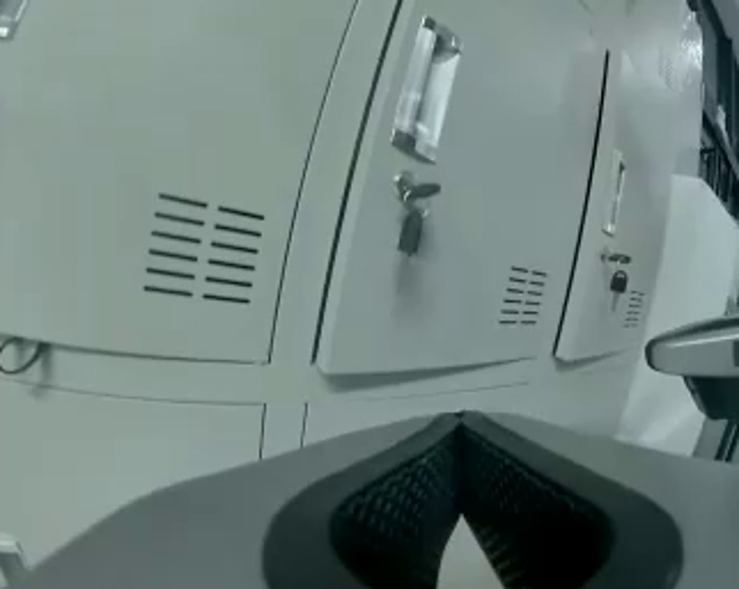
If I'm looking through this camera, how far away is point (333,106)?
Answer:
Approx. 22.4 centimeters
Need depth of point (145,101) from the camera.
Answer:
Approx. 17.7 centimeters
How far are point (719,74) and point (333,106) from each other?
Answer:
Approx. 561.1 centimeters
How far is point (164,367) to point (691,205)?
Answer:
Approx. 76.7 centimeters
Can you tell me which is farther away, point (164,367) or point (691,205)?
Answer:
Point (691,205)
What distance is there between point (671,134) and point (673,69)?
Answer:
Approx. 14.7 centimeters
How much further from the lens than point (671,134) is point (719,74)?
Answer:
Approx. 207.3 centimeters
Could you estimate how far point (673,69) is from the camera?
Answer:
Approx. 41.8 centimeters
